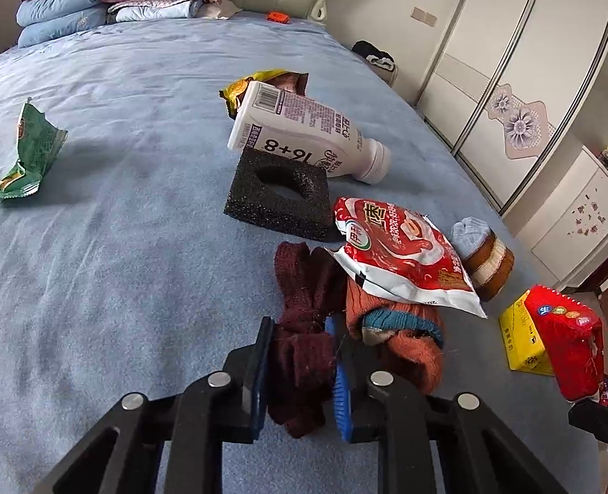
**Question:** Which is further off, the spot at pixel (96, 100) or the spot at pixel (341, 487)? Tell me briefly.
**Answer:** the spot at pixel (96, 100)

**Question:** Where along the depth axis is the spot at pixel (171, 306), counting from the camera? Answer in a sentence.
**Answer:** It's roughly 12.8 cm from the lens.

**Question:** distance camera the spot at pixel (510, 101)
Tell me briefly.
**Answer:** 110.5 cm, roughly.

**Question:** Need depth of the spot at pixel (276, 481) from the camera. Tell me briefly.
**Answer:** Looks like 8.7 cm.

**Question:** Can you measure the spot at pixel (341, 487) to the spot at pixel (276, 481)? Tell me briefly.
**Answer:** Straight line: 2.8 cm.

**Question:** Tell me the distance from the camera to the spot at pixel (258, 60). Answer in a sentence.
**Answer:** The spot at pixel (258, 60) sits about 46.5 cm away.

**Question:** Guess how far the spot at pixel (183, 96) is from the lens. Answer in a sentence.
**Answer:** The spot at pixel (183, 96) sits about 29.4 cm away.

